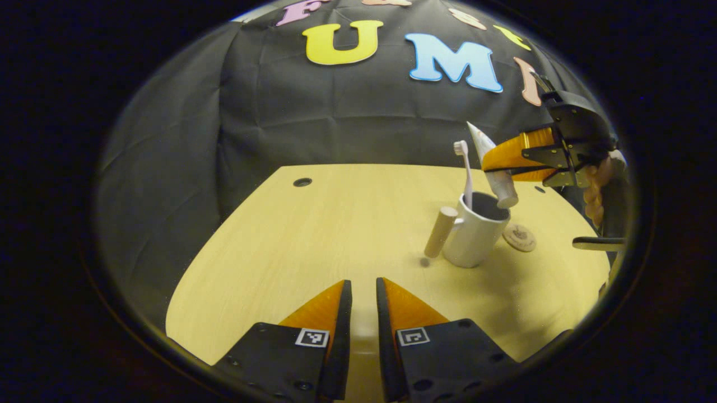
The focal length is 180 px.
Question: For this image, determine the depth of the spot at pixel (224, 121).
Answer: 60.1 cm

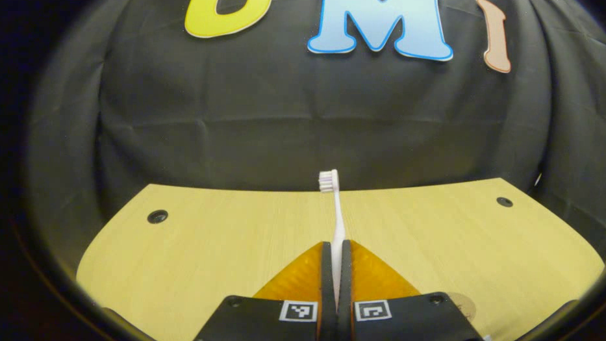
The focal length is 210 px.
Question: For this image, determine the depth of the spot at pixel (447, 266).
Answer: 24.6 cm

